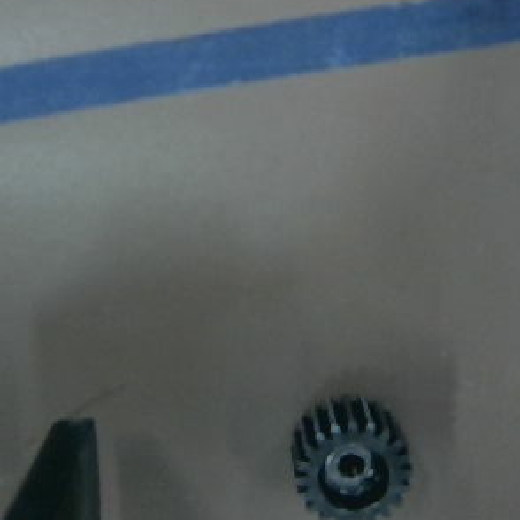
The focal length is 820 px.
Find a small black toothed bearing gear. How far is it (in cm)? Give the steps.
Pixel: (351, 451)
Opposite edges: (296, 475), (405, 448)
Apparent size = sqrt((405 - 296)**2 + (475 - 448)**2) = 112 px
Real size ~ 2.2 cm
Depth = focal length * real size / apparent size = 820 * 2.2 / 112 = 16.1 cm
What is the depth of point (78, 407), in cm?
15.8
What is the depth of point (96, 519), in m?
0.15
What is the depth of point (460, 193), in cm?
15.4
